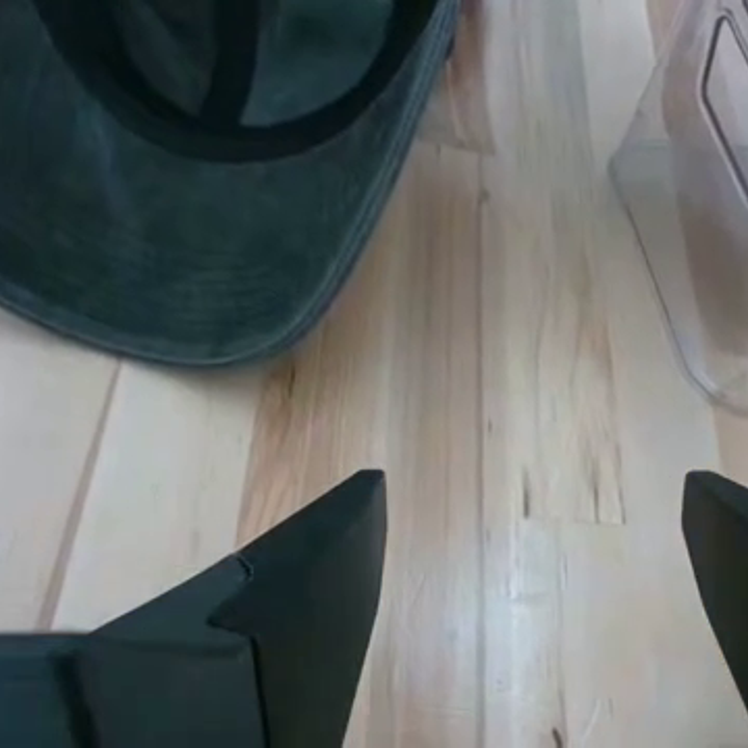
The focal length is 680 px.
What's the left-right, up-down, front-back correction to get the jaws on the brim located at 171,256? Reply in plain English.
Travel 11.0 cm to the left, 1.5 cm up and 12.5 cm forward.
